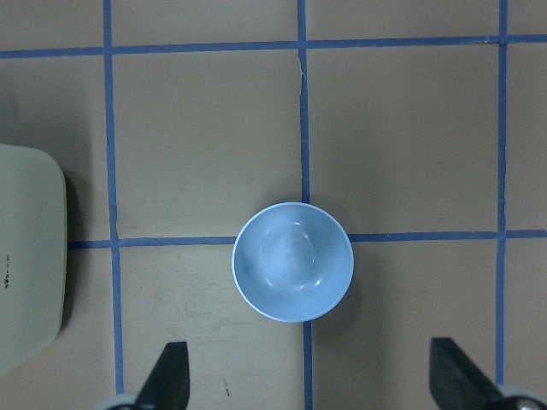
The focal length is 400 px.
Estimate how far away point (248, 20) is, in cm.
48.3
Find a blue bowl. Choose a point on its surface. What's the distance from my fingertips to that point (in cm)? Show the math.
Where the fingertips would meet: at (306, 348), depth ≈ 16.0 cm
Blue bowl: at (293, 254), depth ≈ 49.2 cm
Forward = object depth − fingertip depth = 49.2 − 16.0 = 33.2 cm
Right of the fingertips ≈ 1.0 cm
Down from the fingertips ≈ 0.2 cm
Straight-line distance = √(forward² + right² + down²) = √(33.2² + 1.0² + 0.2²) = 33.2 cm
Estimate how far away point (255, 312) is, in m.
0.500
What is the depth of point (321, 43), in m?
0.483
